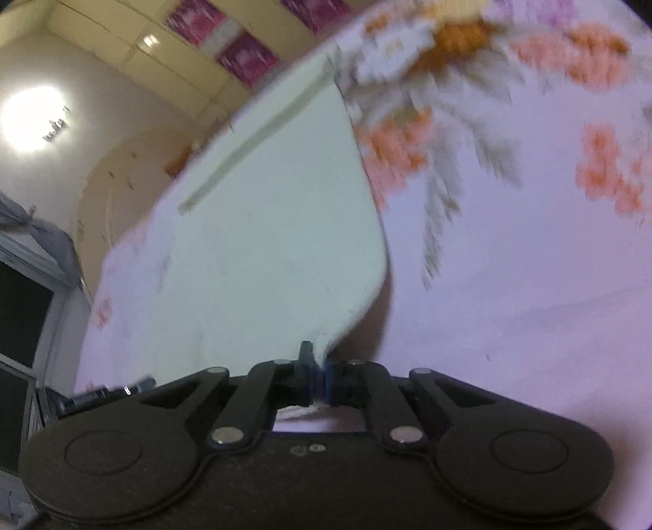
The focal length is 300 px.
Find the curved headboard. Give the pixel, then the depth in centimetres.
(122, 171), 151.5 cm
